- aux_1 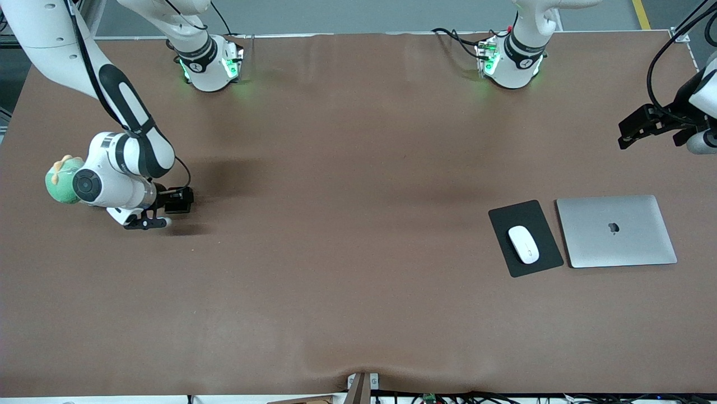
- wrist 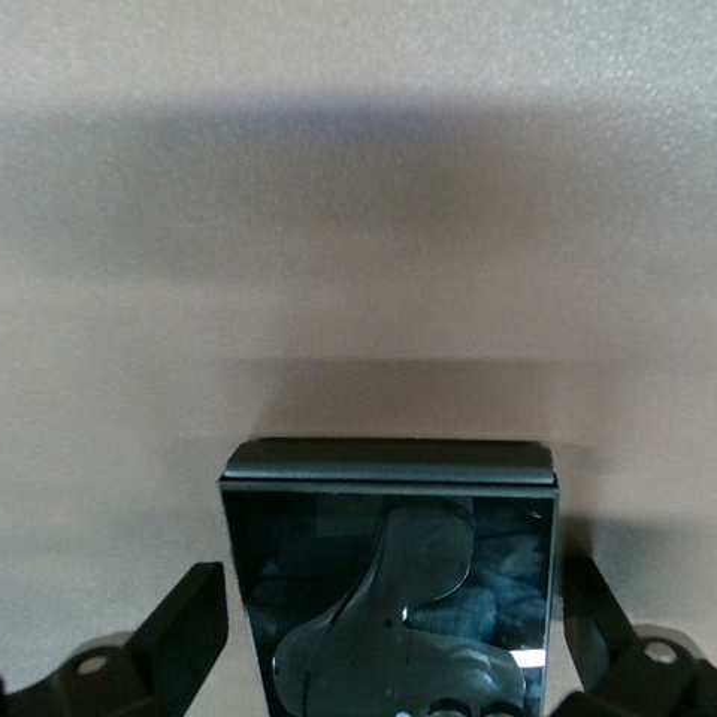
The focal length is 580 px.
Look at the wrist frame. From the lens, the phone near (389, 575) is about 129mm away.
